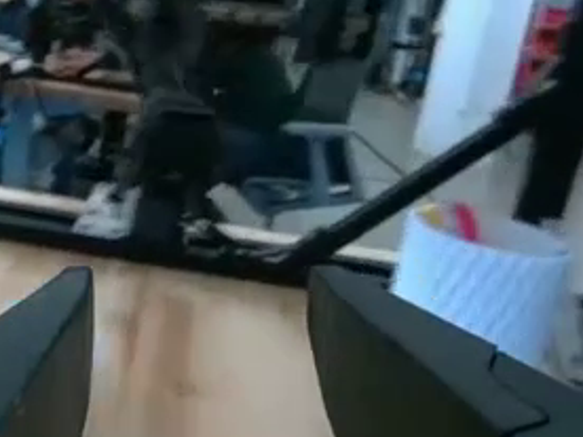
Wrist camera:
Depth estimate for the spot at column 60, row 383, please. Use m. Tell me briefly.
Depth: 0.076m.
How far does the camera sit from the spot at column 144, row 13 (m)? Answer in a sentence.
That's 0.478m.
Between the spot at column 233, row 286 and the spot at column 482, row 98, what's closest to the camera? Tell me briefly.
Closer: the spot at column 233, row 286
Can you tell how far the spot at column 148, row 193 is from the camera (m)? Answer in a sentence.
It's about 0.676m away.
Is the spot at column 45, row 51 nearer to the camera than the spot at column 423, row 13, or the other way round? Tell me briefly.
The spot at column 45, row 51, it seems.
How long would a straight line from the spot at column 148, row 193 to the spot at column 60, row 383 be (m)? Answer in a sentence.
That's roughly 0.613m.
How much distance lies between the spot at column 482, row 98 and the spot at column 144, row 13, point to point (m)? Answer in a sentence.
I get 4.297m.
